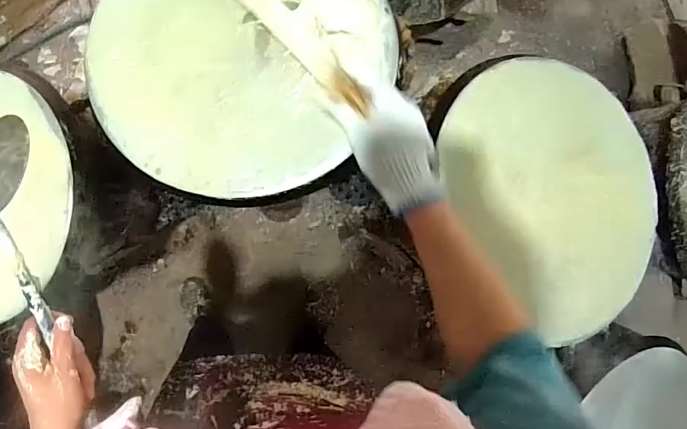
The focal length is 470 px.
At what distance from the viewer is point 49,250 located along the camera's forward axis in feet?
1.688

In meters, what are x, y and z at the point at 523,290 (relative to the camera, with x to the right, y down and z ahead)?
(0.245, 0.090, 0.597)

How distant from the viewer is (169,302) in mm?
1289

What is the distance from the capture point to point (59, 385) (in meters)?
0.311

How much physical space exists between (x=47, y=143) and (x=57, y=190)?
6.5 centimetres

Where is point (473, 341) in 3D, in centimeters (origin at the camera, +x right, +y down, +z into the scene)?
(12.4, 11.1, 41.6)

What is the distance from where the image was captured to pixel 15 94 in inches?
19.75

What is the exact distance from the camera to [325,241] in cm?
134.1

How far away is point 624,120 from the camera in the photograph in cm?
62.3

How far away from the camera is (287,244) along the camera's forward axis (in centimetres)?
132.8

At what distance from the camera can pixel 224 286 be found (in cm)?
129.5

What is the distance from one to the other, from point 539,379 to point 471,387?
68 mm

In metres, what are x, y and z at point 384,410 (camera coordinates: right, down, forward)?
(0.029, 0.119, 0.274)

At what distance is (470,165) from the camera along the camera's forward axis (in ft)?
1.888
